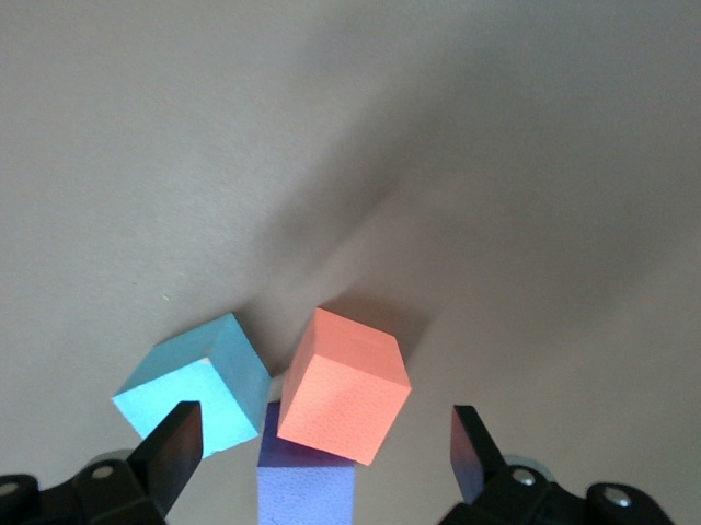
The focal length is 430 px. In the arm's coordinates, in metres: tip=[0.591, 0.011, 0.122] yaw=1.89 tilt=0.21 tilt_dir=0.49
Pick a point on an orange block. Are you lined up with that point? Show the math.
Orange block: at (342, 384)
Where the gripper would land: (331, 305)
Gap right in the image ≈ 0.006 m
Gap up in the image ≈ -0.022 m
Image right, in the arm's axes = (cos(yaw), sin(yaw)) = (cos(1.89), sin(1.89)) = (-0.314, 0.949)
Image up, in the arm's axes = (-sin(yaw), cos(yaw)) = (-0.949, -0.314)
Move = gap right × image right + gap up × image up = 0.006 × (-0.314, 0.949) + (-0.022) × (-0.949, -0.314) = (0.019, 0.013) m
Target = tip + move = (0.591, 0.011) + (0.019, 0.013) = (0.610, 0.024) m
Distance to move = √(0.019² + 0.013²) = 0.023 m
Lined up (within 0.02 m)? 0.023 ≥ 0.02, so no
